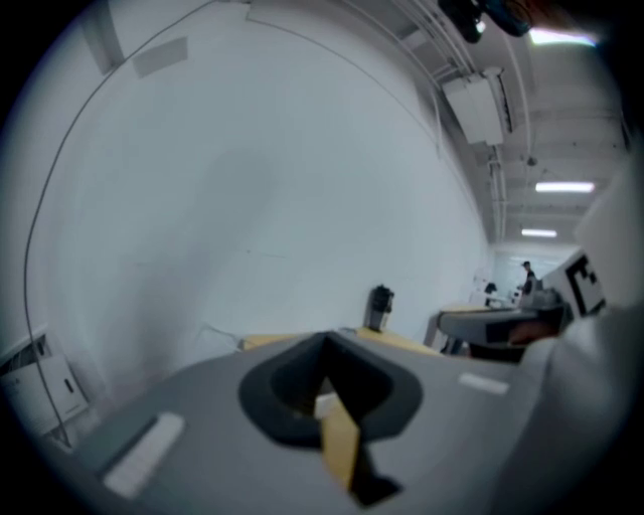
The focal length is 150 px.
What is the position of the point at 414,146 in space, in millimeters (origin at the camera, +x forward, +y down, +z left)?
(774, -730, -594)

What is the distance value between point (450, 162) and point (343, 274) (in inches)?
71.18

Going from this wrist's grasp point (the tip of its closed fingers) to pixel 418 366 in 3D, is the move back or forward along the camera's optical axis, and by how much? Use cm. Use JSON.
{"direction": "back", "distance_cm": 6.4}

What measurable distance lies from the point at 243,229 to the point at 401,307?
852 millimetres

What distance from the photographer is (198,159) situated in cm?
28.8

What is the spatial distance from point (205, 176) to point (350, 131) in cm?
56.2

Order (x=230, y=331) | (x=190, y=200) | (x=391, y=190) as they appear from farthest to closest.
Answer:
(x=391, y=190) → (x=230, y=331) → (x=190, y=200)

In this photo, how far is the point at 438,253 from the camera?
3.304 ft

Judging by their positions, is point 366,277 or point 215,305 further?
point 366,277

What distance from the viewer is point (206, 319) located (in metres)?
0.33

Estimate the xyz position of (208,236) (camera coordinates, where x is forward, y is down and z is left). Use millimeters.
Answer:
(329, -52, 289)

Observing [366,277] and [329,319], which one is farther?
[366,277]

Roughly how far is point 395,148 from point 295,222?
0.72 metres

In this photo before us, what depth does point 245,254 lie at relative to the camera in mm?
379

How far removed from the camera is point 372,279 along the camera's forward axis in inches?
24.87

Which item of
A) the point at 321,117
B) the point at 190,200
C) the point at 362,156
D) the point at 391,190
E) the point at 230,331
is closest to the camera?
the point at 190,200

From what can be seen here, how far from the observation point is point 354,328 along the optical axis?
23.33 inches

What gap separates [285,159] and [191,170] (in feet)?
0.87

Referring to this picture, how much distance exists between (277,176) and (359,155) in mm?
369

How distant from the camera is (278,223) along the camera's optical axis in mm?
417

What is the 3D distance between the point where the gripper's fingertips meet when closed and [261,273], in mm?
346

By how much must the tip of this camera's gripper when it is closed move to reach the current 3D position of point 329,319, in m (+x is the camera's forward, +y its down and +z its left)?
(0.423, 0.174, -0.015)

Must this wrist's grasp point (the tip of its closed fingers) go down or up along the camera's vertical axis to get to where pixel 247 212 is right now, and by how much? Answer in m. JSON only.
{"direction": "up", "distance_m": 0.174}

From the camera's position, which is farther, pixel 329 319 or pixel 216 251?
pixel 329 319

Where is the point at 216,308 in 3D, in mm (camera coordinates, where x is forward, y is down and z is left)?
(347, 136, 285)

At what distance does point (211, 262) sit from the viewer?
13.26 inches

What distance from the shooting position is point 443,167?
1055 millimetres
